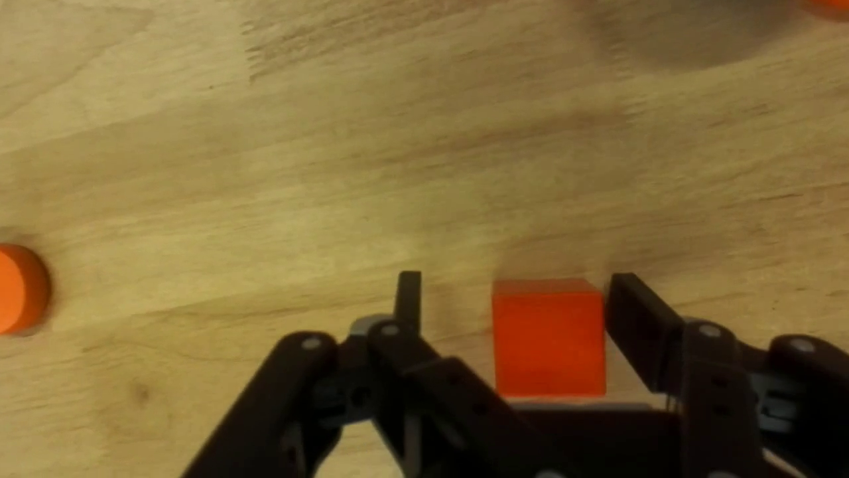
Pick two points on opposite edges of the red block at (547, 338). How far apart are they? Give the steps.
Actual size: about 3.3 cm
Opposite edges: (493, 339), (604, 337)
Size in the image = sqrt((604 - 493)^2 + (339 - 337)^2) = 111 px
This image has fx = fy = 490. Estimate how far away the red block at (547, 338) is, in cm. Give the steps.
Distance = focal length * actual size / size in the image = 490 * 3.3 / 111 = 14.6 cm
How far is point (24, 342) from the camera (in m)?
0.206
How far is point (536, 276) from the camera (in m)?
0.174
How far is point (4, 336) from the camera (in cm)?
20.7
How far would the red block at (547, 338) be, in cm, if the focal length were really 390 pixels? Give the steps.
Distance = focal length * actual size / size in the image = 390 * 3.3 / 111 = 11.6 cm
